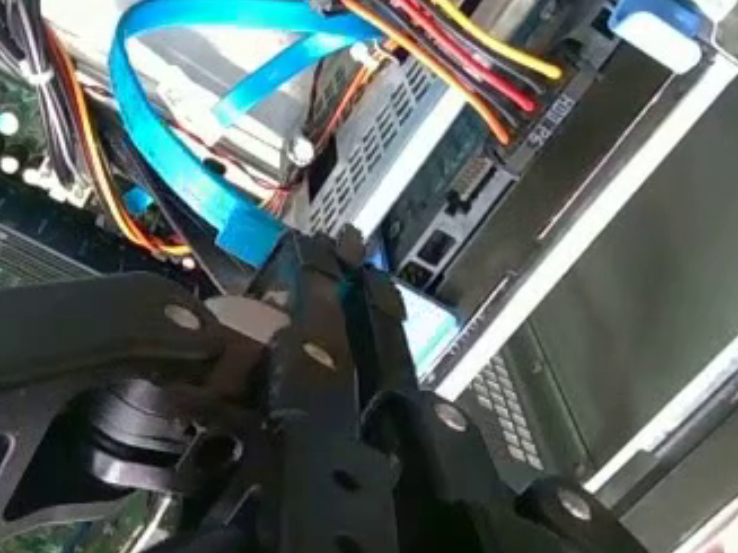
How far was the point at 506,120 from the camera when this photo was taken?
0.590ft

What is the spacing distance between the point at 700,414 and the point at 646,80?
0.074 meters

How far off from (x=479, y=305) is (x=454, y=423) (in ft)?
0.267

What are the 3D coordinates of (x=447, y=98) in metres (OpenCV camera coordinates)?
(0.016, -0.036, 0.188)

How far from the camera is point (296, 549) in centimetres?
7.6

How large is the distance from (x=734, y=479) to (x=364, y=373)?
0.113 m

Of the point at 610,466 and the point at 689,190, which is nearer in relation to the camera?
the point at 610,466

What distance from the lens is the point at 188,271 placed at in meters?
0.339

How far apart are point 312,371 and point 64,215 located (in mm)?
235

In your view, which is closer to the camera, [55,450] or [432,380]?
[55,450]

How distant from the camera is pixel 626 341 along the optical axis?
0.895ft

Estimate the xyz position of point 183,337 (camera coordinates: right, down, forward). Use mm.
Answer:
(-22, 7, 106)

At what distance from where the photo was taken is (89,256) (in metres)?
0.312

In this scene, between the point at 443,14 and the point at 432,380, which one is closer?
the point at 443,14

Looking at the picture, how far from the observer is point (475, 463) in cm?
11.8

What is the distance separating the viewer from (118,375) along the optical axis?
98 mm

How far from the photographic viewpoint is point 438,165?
8.07 inches
